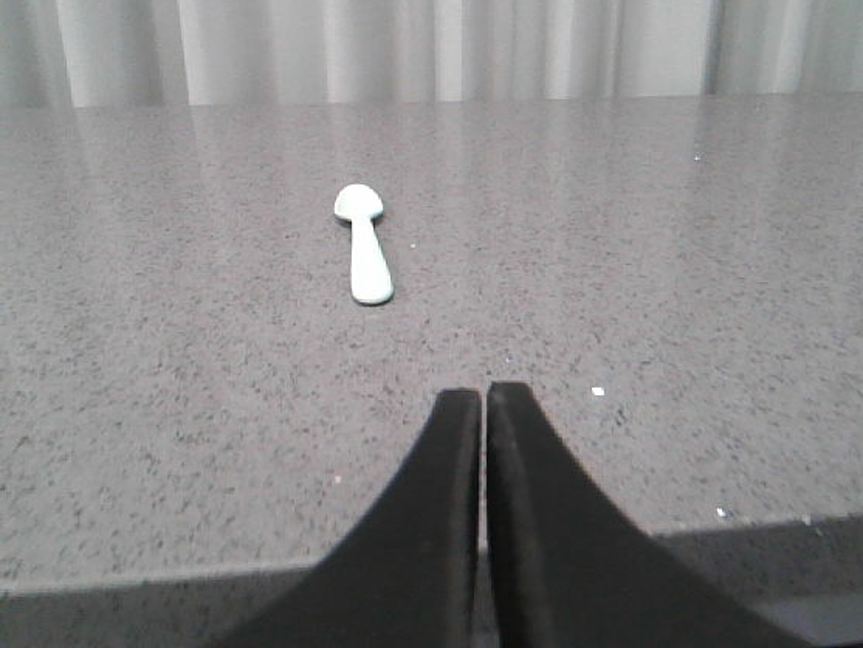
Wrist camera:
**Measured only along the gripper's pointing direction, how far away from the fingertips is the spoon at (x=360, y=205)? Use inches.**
About 15.2 inches, forward only.

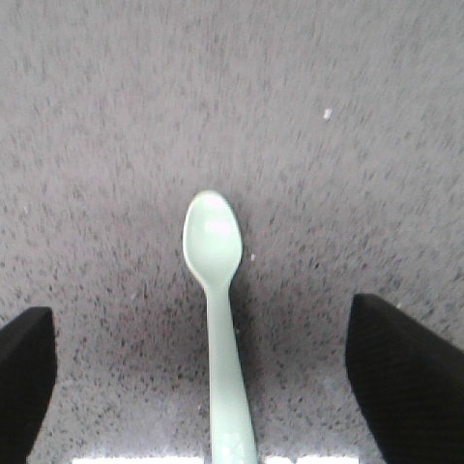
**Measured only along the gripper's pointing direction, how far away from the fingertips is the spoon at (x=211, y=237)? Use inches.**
About 5.8 inches, forward only.

